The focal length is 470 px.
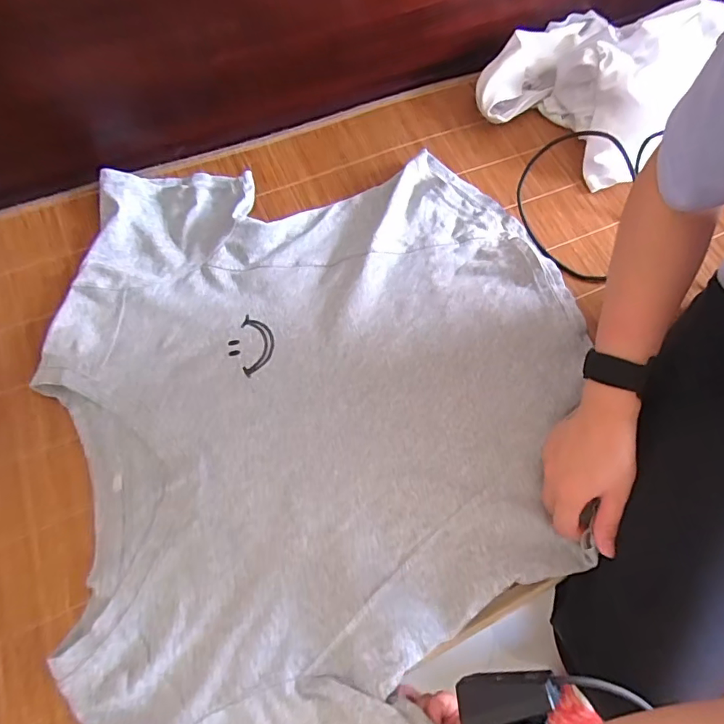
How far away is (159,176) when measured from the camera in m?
0.594

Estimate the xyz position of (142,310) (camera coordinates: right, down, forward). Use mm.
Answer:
(-224, -57, 528)

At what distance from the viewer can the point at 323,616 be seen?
1.332ft

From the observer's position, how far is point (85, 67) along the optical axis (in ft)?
1.635

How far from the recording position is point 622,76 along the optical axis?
0.496 metres

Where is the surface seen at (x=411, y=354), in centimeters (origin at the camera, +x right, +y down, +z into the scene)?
(5.5, -0.9, 49.1)

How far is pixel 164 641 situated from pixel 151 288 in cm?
32.9

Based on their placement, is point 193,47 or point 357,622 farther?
point 193,47

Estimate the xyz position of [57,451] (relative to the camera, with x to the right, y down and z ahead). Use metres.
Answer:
(-0.275, 0.080, 0.484)

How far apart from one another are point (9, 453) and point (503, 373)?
0.471 meters

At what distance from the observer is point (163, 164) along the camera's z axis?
594 mm

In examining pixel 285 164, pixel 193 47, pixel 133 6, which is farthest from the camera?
pixel 285 164

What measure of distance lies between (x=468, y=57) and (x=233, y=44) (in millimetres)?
304

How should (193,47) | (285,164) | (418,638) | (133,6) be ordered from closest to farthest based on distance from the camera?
1. (418,638)
2. (133,6)
3. (193,47)
4. (285,164)

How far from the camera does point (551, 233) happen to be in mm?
532

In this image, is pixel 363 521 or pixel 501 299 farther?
pixel 501 299

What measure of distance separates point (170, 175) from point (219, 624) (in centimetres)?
48.9

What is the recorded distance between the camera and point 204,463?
1.551ft

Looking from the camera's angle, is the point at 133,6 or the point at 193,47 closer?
the point at 133,6

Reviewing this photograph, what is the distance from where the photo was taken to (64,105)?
540 millimetres

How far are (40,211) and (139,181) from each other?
11.1 cm

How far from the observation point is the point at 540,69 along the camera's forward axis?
561mm

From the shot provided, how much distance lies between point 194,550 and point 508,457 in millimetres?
289
